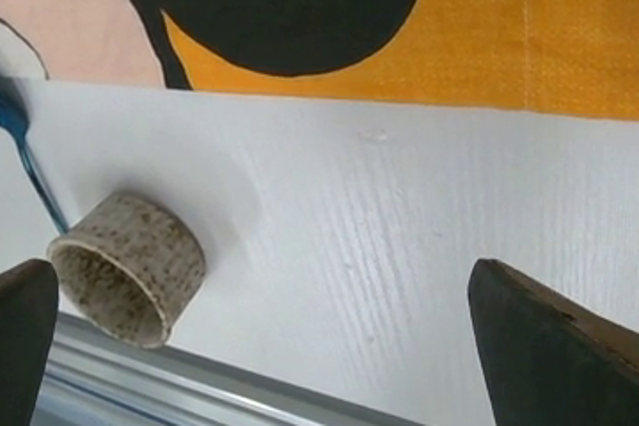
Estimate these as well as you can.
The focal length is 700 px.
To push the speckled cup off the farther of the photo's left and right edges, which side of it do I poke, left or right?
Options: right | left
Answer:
left
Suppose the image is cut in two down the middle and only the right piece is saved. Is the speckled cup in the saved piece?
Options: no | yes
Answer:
no
